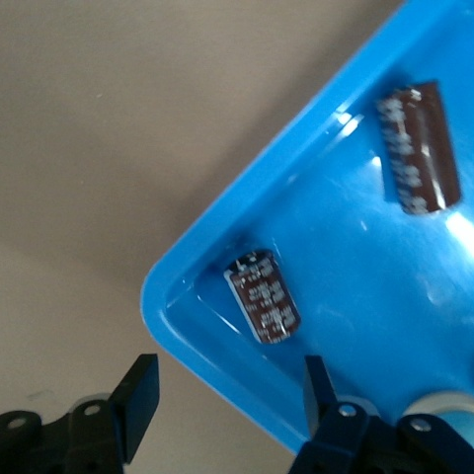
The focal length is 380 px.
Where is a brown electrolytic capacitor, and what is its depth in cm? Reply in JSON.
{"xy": [412, 113], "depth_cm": 17.5}
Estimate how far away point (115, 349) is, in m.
0.254
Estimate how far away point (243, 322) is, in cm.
23.9
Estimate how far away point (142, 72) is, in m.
0.201
